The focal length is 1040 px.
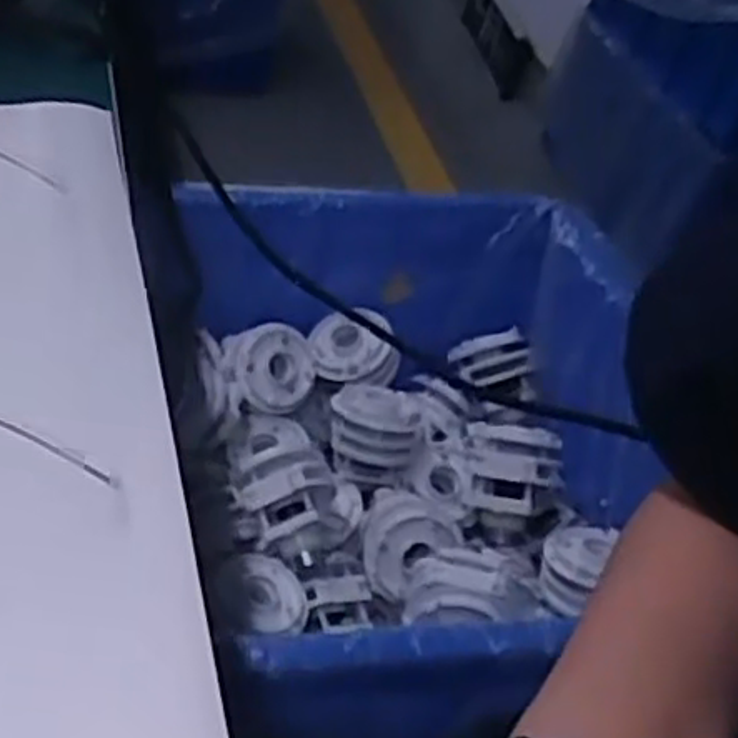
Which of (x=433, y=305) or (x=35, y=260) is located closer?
(x=35, y=260)

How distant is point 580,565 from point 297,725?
0.804 feet

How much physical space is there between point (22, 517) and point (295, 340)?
0.54 m

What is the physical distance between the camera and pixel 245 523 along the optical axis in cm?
72.4

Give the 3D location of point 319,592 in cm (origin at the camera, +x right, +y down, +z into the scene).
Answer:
(-3.7, 15.7, 74.7)

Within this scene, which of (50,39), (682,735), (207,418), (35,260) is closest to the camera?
(682,735)

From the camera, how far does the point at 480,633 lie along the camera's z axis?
55.4 cm

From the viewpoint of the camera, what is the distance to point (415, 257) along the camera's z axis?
867 millimetres

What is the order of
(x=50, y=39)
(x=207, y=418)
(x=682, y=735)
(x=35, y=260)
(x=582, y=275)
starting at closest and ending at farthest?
1. (x=682, y=735)
2. (x=35, y=260)
3. (x=50, y=39)
4. (x=207, y=418)
5. (x=582, y=275)

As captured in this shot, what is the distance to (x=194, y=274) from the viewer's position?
85.7 cm

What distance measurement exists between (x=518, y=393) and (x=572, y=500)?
112 millimetres

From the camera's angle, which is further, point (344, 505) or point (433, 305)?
point (433, 305)

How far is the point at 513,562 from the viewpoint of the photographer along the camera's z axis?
2.535 ft

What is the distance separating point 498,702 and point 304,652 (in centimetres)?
13.9

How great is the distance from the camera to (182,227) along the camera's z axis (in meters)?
0.83

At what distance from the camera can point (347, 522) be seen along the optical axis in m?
0.78

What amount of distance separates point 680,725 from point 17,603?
17.9 cm

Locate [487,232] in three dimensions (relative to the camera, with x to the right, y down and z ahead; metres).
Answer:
(0.096, -0.115, 0.890)

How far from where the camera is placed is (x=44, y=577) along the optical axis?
30.1 centimetres

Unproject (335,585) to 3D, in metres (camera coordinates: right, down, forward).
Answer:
(-0.026, 0.154, 0.754)

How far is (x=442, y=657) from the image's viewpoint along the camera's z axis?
0.54m

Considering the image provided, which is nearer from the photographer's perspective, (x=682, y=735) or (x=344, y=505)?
(x=682, y=735)

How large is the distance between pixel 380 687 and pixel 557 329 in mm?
421
